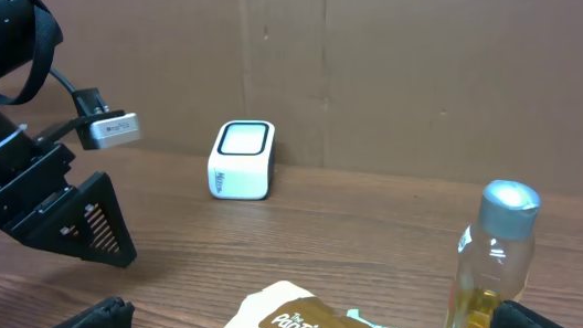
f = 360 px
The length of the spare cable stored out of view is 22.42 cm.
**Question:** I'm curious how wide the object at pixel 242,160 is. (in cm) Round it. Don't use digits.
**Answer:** nine centimetres

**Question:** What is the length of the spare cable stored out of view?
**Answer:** The spare cable is 22.42 cm long.

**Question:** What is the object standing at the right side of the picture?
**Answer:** It is a clear bottle with a blue cap.

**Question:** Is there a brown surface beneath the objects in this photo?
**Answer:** Yes, there is.

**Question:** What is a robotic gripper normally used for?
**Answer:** Grasping and moving objects.

